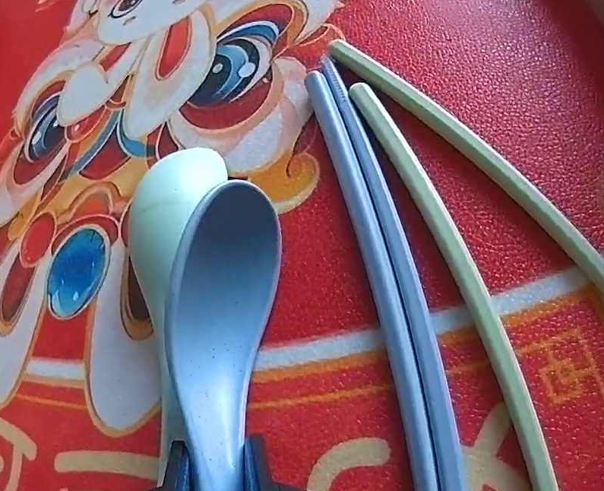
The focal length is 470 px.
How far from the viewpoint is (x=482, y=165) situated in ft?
0.435

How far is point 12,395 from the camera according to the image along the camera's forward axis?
0.518 ft

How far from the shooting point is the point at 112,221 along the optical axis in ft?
0.580

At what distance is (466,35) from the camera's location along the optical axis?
16.0cm

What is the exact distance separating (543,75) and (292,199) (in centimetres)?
10.1

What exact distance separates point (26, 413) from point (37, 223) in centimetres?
9.0

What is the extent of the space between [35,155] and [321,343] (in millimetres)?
193

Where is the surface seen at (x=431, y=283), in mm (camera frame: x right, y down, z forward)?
(35, 9, 125)

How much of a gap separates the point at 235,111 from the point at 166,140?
0.104ft

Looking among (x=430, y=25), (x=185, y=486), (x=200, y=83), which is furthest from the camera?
(x=200, y=83)

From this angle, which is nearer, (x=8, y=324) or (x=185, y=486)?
(x=185, y=486)

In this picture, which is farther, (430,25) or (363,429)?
(430,25)

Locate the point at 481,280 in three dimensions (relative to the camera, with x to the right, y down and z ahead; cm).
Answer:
(4.7, 0.7, 11.7)

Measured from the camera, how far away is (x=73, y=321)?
0.162m

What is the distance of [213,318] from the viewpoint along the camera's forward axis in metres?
0.123

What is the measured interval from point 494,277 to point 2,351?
19.2cm

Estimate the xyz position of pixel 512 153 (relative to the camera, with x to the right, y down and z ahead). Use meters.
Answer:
(0.065, -0.031, 0.134)

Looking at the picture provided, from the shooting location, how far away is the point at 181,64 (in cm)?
20.7

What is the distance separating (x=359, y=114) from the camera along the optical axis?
15.5 cm

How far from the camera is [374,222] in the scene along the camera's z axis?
0.133m

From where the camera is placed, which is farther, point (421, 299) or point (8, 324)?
point (8, 324)

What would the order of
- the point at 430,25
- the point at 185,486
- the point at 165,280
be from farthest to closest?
the point at 430,25 > the point at 165,280 > the point at 185,486

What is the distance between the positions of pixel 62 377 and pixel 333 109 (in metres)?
0.137
